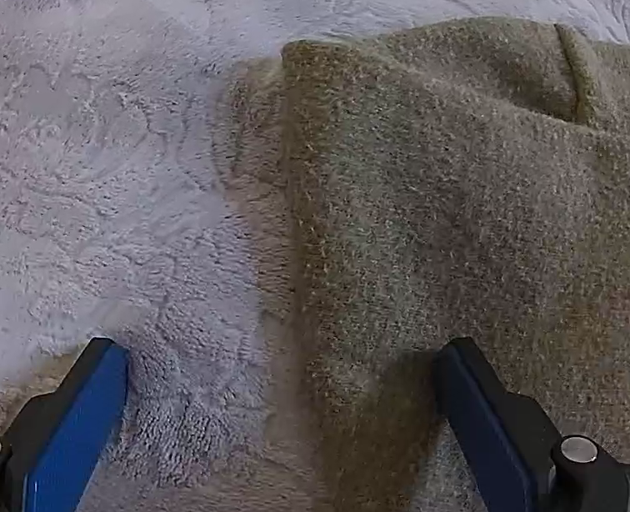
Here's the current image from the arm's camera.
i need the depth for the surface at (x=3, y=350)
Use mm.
102 mm.
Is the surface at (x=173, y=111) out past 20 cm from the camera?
No.
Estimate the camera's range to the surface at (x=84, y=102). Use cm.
12.4 cm.
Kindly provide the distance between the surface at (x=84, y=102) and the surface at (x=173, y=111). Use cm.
2.5 cm.
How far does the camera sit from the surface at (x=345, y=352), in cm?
10.9 cm.
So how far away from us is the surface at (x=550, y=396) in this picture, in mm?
112 mm.
